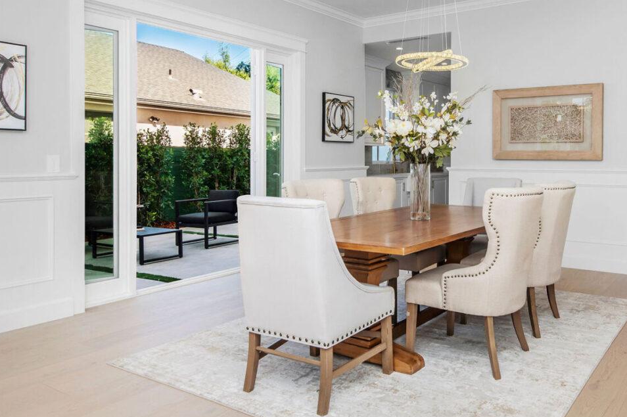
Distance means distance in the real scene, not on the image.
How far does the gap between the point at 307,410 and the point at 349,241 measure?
769 mm

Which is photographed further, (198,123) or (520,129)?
(198,123)

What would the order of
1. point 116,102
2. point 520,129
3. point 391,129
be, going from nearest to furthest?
point 391,129, point 116,102, point 520,129

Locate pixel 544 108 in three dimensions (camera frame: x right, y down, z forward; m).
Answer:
(2.30, -1.00, 5.06)

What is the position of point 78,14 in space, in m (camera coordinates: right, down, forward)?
(-1.61, -1.37, 3.96)

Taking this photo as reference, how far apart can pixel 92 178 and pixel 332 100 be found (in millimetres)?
2773

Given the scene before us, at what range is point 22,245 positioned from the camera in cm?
383

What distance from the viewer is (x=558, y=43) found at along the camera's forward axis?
193 inches

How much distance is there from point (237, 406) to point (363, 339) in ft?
2.32

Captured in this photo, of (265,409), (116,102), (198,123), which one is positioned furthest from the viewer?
(198,123)

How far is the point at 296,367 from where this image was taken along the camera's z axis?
2.93 m

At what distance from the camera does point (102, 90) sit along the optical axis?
14.0 ft

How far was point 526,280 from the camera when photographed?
275 cm

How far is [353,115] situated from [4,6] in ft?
12.0

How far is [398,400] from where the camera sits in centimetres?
247

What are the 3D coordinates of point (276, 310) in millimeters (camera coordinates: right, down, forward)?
(-148, 443, 2468)

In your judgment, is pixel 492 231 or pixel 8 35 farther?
pixel 8 35

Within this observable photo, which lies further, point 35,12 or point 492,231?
point 35,12

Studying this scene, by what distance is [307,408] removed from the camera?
245 centimetres

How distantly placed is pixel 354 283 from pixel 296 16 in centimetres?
398

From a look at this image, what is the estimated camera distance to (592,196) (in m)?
4.85

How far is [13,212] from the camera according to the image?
3.76m

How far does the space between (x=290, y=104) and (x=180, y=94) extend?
2327 mm
